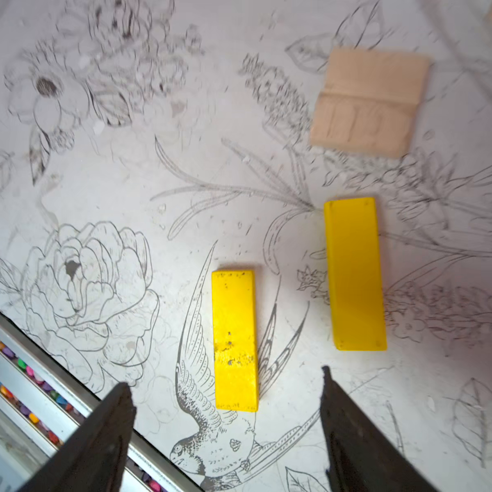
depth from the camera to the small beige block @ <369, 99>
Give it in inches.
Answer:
7.0 inches
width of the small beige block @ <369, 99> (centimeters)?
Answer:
5.9 centimeters
